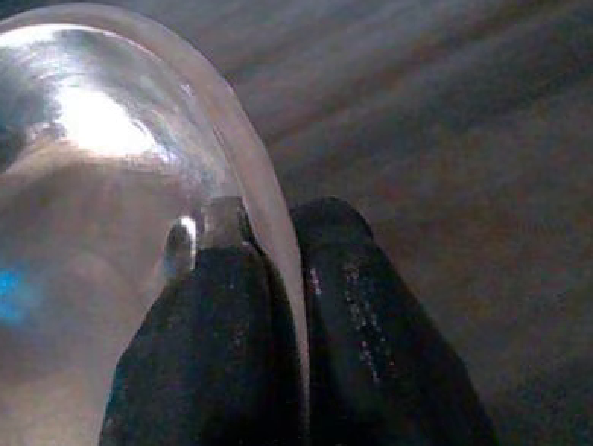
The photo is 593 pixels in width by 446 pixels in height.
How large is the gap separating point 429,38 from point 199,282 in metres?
0.10

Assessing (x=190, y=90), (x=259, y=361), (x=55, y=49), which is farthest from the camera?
(x=55, y=49)

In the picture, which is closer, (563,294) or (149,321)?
(149,321)

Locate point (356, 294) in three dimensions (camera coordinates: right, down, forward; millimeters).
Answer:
(6, 8, 68)

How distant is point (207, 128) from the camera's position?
0.326ft

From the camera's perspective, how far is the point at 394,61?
15.0cm

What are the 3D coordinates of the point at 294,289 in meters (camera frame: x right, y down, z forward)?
(0.000, 0.008, 0.075)

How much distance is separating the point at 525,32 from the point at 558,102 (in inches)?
0.87

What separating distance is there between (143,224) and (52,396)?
0.04 m

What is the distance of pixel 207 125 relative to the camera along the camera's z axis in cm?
9.9

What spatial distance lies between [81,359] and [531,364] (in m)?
0.09

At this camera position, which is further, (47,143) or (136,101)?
(47,143)

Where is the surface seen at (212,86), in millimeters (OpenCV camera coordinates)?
(-14, -23, 101)

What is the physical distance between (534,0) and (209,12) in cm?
9.8

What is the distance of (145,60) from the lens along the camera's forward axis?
0.12m

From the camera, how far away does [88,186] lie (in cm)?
14.5

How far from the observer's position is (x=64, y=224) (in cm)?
14.7

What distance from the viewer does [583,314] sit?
0.345 feet

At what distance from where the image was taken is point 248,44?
174 mm

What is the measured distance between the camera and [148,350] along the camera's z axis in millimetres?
65

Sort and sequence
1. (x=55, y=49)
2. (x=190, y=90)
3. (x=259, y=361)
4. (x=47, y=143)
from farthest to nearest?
(x=47, y=143)
(x=55, y=49)
(x=190, y=90)
(x=259, y=361)

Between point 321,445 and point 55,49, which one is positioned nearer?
point 321,445
